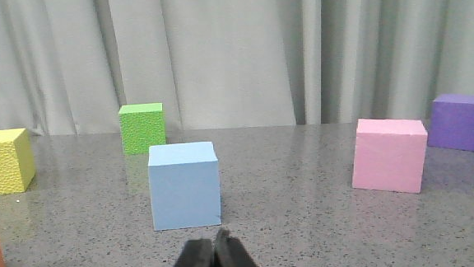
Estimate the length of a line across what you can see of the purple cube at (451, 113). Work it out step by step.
Actual size ~ 7.3 cm
Opposite edges: (451, 94), (451, 147)
Apparent size = 147 - 94 = 53 px
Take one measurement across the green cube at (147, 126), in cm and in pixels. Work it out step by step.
Actual size ~ 5.9 cm
Opposite edges: (121, 130), (164, 125)
Apparent size = sqrt((164 - 121)**2 + (130 - 125)**2) = 43 px
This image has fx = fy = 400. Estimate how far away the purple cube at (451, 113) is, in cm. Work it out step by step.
Depth = focal length * actual size / apparent size = 400 * 7.3 / 53 = 55.1 cm
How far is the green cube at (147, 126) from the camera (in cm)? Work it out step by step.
Depth = focal length * actual size / apparent size = 400 * 5.9 / 43 = 54.9 cm
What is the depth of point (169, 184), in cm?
33.8
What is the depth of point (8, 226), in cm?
37.9
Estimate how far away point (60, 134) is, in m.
0.714
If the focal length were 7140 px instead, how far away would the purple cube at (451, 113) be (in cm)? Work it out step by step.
Depth = focal length * actual size / apparent size = 7140 * 7.3 / 53 = 983.4 cm
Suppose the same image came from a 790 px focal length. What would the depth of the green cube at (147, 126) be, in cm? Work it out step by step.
Depth = focal length * actual size / apparent size = 790 * 5.9 / 43 = 108.4 cm
